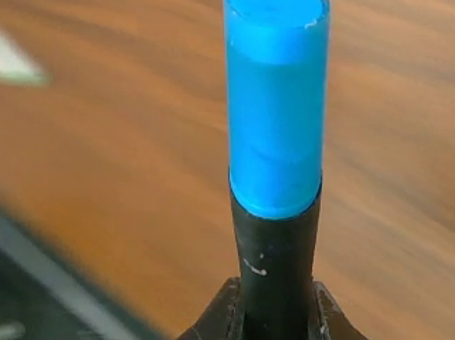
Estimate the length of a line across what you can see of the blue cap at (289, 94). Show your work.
True size ≈ 1.4 cm
Edges: (228, 94), (324, 94)
Apparent size = 324 - 228 = 96 px
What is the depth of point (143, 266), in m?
0.351
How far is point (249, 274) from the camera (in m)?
0.105
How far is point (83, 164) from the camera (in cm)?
36.5
